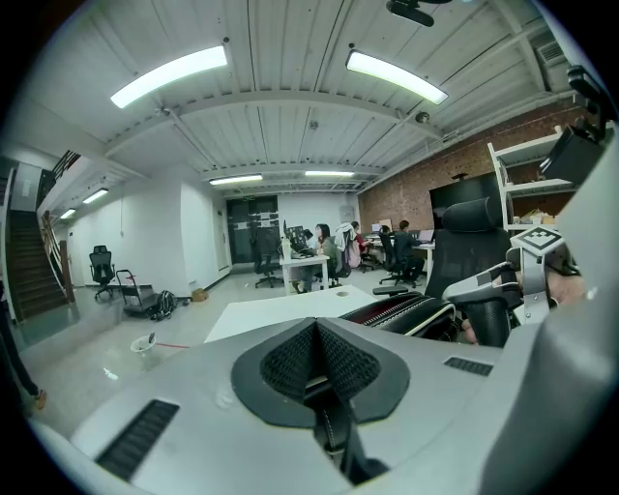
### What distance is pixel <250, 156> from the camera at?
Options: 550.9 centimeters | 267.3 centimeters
267.3 centimeters

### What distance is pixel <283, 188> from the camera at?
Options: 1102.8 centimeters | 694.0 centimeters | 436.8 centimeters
436.8 centimeters

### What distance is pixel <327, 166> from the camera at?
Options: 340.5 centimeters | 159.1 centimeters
340.5 centimeters

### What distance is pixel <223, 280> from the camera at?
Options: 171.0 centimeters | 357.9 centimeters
357.9 centimeters

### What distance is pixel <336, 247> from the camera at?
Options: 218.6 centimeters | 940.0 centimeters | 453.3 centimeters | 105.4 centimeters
218.6 centimeters

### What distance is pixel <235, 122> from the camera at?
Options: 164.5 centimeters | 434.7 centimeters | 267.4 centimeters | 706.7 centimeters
164.5 centimeters

